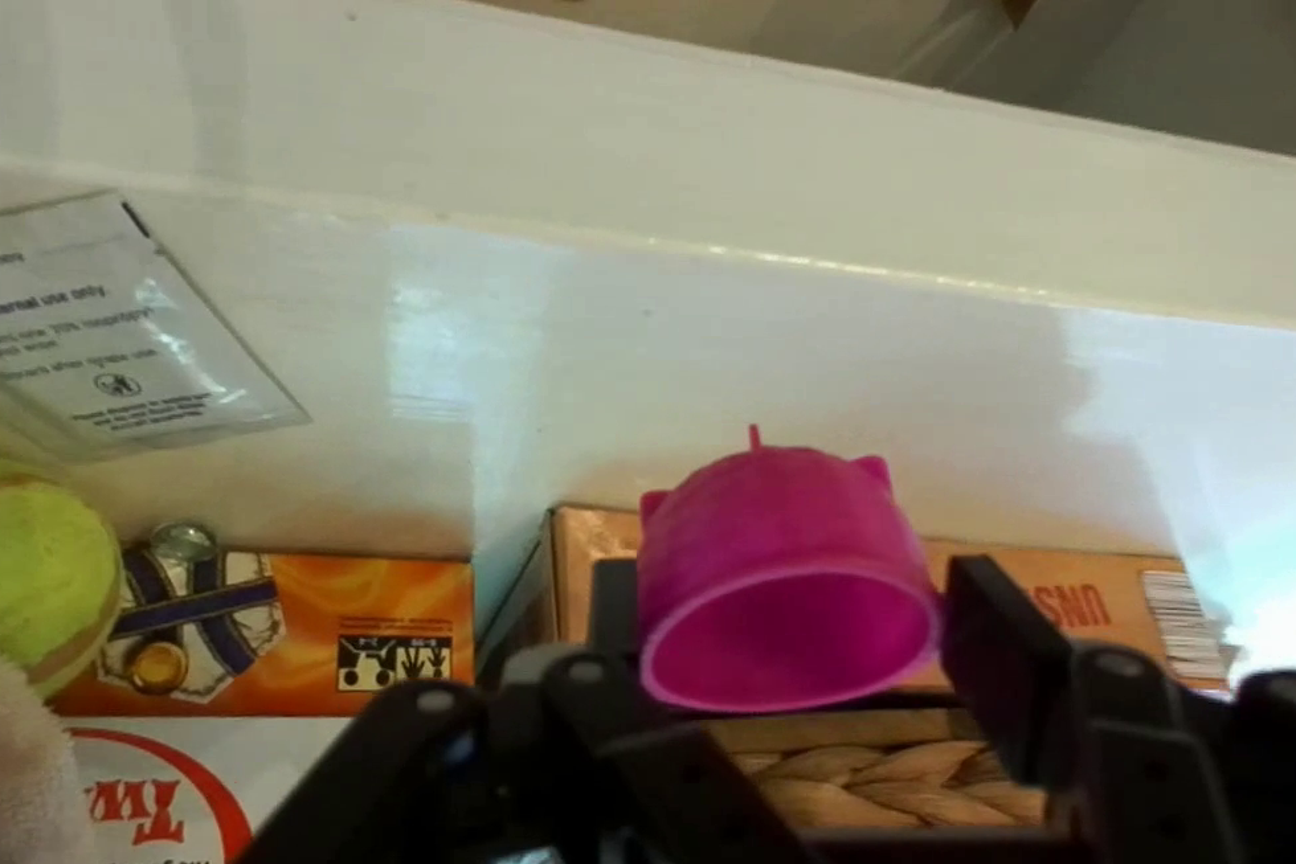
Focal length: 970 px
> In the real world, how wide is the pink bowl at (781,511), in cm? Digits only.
5
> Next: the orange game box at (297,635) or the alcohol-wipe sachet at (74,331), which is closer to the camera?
alcohol-wipe sachet
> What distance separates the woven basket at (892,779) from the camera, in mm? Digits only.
279
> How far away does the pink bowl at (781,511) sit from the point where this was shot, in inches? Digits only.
6
